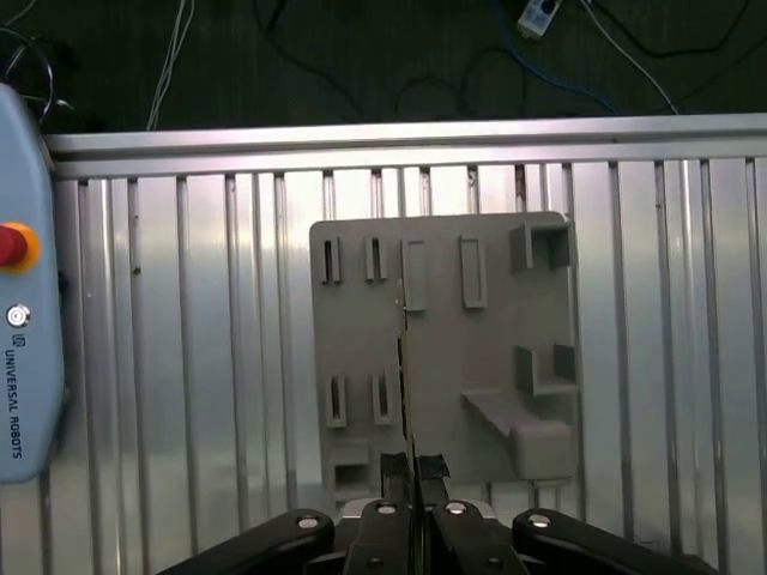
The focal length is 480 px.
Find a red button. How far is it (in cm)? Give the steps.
Location: (14, 246)
Opposite edges: (13, 229), (13, 265)
Size in the image = 265 - 229 = 36 px
Real size ≈ 2.5 cm
Distance from the camera = focal length * real size / size in the image = 480 * 2.5 / 36 = 33.3 cm
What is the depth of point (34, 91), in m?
1.160
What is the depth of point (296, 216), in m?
0.387
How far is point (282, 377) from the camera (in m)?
0.388
